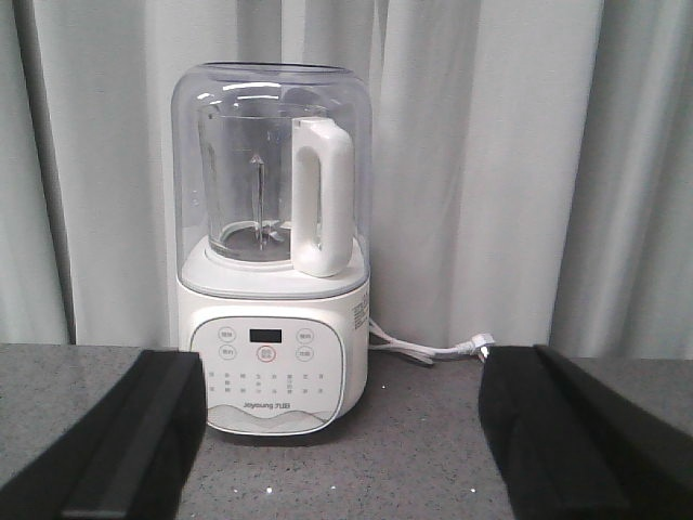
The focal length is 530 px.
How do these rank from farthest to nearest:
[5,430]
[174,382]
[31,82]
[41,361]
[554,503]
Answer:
[41,361]
[31,82]
[5,430]
[174,382]
[554,503]

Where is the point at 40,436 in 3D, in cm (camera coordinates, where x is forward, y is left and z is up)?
(55.3, 31.4, -19.9)

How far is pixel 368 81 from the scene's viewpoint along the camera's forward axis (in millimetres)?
644

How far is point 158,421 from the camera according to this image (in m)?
0.084

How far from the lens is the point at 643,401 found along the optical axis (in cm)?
63.6

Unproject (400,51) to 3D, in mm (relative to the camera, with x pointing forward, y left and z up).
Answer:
(594, -58, 211)

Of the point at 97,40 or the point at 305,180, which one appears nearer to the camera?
the point at 305,180

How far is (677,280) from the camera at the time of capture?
725mm

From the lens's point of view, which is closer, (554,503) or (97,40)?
(554,503)

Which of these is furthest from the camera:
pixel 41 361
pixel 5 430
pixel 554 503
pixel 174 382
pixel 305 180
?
pixel 41 361

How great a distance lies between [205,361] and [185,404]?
1.425 ft

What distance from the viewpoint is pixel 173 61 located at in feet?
1.952

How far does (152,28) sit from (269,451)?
1.564ft

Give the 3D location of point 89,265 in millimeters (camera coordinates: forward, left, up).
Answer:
(675, 323, -30)

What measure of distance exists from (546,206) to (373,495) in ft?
1.273

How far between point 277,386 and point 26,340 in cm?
41.1

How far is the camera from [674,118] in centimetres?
64.6

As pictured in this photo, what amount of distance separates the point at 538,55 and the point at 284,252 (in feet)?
1.195

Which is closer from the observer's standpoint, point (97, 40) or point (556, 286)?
point (97, 40)

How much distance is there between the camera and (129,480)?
71 mm

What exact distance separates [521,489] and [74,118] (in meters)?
0.649

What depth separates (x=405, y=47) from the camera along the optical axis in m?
0.593

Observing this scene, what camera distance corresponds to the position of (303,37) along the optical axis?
59.2 cm
